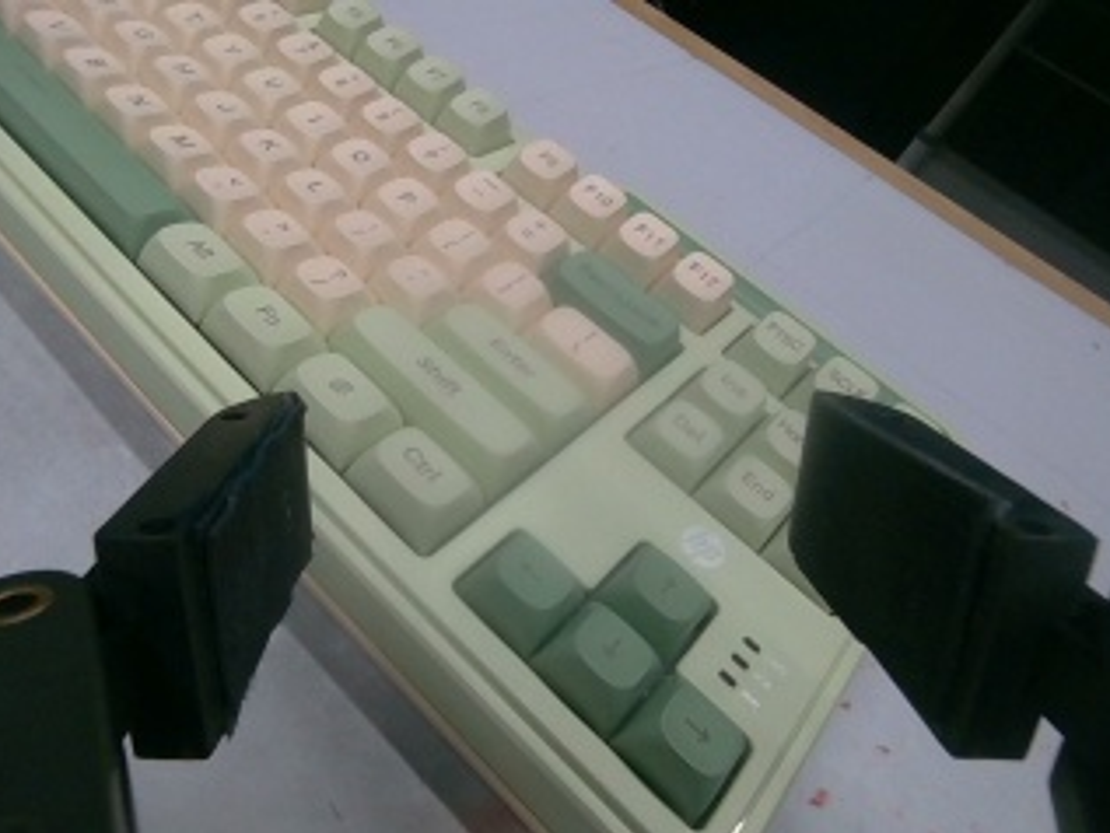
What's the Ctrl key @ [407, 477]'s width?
22 mm
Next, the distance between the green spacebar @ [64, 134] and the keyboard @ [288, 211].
53 mm
